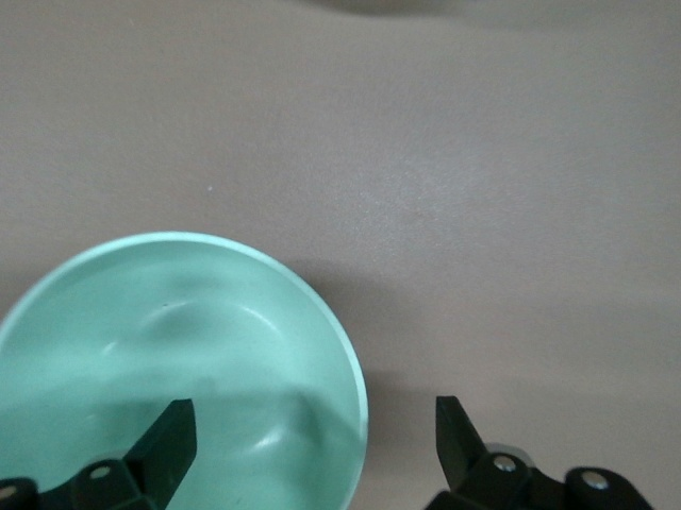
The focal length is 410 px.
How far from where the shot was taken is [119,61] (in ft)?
0.583

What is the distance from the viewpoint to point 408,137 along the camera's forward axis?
187 mm

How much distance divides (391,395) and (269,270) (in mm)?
83

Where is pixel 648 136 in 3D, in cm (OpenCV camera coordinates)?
(14.4, -5.7, 19.2)

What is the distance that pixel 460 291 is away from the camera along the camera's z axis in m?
0.189

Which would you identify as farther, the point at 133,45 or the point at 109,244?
the point at 133,45

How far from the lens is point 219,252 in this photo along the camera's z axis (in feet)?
0.492

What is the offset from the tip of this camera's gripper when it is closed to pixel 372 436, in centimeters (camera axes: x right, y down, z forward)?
(2.4, 2.2, 2.4)

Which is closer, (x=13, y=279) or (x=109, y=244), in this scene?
(x=109, y=244)

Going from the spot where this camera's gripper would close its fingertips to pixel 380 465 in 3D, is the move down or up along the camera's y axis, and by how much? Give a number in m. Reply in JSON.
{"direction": "down", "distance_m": 0.036}

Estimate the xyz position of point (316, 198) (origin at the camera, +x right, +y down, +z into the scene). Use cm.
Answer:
(-1.2, -2.6, 18.5)

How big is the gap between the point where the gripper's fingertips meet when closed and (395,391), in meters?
0.042

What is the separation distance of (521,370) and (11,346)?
20.4 cm

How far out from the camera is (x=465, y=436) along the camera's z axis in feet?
0.391

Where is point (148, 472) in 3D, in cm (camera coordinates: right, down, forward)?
(-5.5, 6.1, 11.4)

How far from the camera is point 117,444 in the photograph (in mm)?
168

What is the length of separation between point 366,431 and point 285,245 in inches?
3.31

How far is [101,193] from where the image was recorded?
179 millimetres

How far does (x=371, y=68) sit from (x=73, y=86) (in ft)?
0.428

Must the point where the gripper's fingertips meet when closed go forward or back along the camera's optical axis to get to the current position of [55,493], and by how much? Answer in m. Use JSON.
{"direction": "back", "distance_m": 0.060}

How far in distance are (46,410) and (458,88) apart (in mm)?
215

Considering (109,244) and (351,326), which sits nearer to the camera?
(109,244)

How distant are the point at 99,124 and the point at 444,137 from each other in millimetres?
153

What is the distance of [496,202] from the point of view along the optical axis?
0.189 meters

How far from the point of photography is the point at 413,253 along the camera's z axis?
0.615 feet
